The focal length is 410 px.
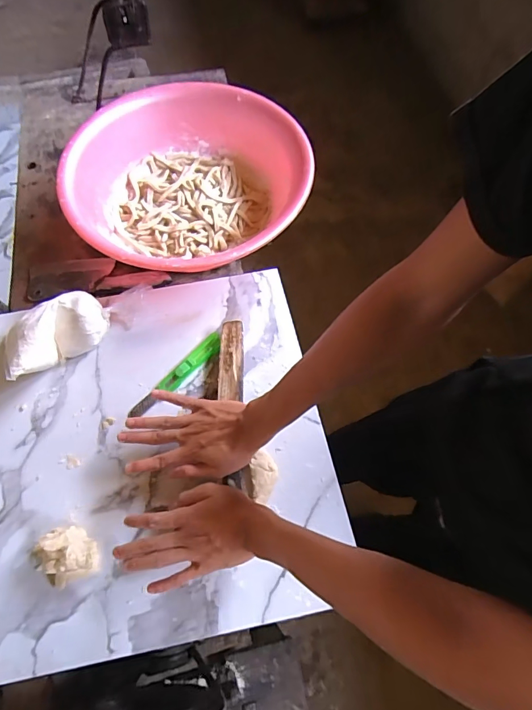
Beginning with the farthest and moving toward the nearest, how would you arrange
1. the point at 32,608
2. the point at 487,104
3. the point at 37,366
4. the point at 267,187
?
1. the point at 267,187
2. the point at 37,366
3. the point at 32,608
4. the point at 487,104

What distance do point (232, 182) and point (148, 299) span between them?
0.307 metres

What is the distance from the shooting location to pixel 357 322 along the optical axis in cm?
41.8

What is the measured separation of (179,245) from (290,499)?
45.8cm

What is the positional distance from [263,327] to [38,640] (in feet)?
1.647

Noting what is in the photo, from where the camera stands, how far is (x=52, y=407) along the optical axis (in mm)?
587

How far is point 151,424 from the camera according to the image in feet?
1.765

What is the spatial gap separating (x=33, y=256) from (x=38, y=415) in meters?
0.315

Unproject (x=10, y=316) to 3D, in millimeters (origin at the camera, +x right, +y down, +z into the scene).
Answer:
(-417, -63, 628)

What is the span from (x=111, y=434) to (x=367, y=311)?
39.6cm

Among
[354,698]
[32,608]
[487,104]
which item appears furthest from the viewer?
[354,698]

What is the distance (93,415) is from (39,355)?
11.7 cm

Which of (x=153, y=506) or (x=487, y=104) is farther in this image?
(x=153, y=506)

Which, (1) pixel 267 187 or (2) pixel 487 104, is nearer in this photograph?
(2) pixel 487 104

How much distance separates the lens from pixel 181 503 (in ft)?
1.672

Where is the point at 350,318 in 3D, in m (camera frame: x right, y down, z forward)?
(0.083, -0.039, 0.422)

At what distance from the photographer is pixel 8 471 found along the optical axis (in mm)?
550

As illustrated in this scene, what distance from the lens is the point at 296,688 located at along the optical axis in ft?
2.205

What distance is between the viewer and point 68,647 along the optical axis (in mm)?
478

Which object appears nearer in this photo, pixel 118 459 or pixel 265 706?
pixel 118 459

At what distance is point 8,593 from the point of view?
0.492 metres

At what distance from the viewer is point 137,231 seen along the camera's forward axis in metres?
0.724

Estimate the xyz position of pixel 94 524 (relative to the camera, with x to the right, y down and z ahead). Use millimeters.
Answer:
(-227, 220, 528)
